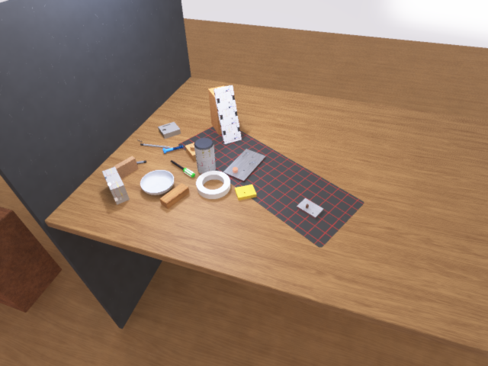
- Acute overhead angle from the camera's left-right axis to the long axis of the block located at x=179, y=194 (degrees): 51 deg
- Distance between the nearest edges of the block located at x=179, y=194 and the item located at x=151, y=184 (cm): 1.5 centimetres
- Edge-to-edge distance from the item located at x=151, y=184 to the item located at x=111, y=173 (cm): 4.8 centimetres
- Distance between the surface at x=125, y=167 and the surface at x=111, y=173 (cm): 7.6 centimetres
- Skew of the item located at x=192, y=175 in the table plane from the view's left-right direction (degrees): 41 deg
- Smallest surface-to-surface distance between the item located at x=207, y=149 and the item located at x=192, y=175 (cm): 1.7 centimetres
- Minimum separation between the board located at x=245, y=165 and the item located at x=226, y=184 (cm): 1.6 centimetres
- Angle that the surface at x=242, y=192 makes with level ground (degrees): 1 deg
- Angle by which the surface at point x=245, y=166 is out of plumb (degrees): 89 deg
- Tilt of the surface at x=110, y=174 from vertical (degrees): 90 deg
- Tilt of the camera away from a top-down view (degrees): 46 deg
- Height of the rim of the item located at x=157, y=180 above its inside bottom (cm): 2.1 centimetres
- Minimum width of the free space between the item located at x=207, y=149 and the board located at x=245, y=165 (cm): 3.1 centimetres
